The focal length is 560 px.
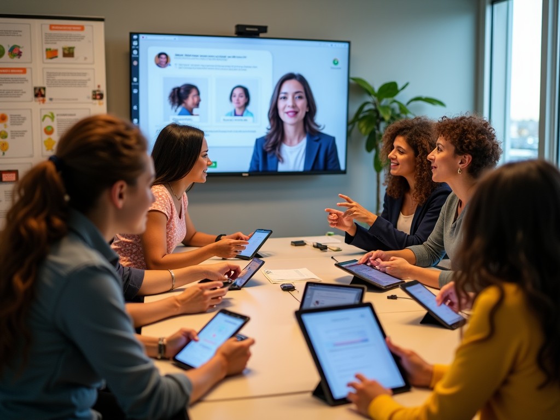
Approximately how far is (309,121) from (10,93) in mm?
2311

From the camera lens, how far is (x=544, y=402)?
1.10 meters

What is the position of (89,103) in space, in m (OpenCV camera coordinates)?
(-1.45, -0.81, 4.23)

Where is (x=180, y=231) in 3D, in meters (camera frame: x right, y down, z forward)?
(-0.51, 0.11, 2.88)

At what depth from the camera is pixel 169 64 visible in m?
4.33

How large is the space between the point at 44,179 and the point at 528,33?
15.0 feet

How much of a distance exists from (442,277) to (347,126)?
9.06ft

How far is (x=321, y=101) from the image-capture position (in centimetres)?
470

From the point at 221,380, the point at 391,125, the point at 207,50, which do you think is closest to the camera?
the point at 221,380

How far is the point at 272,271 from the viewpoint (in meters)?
2.63

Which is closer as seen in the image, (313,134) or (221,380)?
(221,380)

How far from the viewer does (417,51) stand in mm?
5035

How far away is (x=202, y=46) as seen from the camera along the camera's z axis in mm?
4383

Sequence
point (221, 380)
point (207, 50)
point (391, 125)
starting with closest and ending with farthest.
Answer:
point (221, 380), point (391, 125), point (207, 50)

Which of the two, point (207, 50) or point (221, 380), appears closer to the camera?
point (221, 380)

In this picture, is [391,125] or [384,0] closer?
[391,125]

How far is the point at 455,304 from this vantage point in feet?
5.94

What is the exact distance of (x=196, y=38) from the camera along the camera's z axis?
4.36m

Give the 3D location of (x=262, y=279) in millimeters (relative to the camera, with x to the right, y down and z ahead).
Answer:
(-80, 313, 2518)

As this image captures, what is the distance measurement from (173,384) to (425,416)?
54cm

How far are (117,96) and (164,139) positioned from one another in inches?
74.9

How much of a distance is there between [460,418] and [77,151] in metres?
0.97

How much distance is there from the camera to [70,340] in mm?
1146
